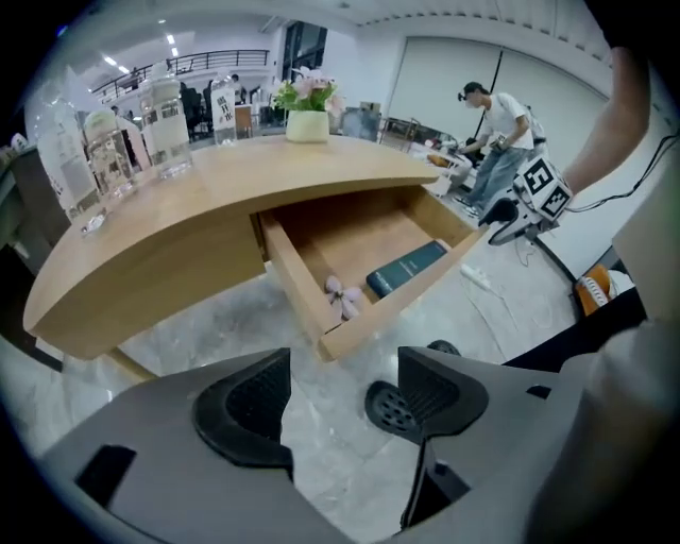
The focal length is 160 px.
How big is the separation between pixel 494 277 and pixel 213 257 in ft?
4.175

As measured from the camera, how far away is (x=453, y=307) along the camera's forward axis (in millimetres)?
621

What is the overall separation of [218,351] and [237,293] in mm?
211

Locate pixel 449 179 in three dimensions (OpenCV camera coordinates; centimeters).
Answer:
(127.5, -110.6, 159.0)

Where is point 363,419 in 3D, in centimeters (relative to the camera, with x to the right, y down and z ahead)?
(5.3, 40.6, 34.4)

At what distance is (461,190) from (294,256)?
116.54 inches

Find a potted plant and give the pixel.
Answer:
(309,112)

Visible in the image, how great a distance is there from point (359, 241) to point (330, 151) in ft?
0.632

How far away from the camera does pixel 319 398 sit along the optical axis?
367mm

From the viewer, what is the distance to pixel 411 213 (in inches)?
13.79

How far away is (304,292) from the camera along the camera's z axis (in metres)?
0.125

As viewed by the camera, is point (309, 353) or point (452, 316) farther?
point (452, 316)

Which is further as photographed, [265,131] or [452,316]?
[265,131]

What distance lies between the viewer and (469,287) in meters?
0.712

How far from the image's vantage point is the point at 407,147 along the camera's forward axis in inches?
92.17

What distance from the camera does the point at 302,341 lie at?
46.6 centimetres

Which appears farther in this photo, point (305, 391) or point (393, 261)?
point (305, 391)

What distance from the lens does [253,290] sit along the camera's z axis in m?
0.545
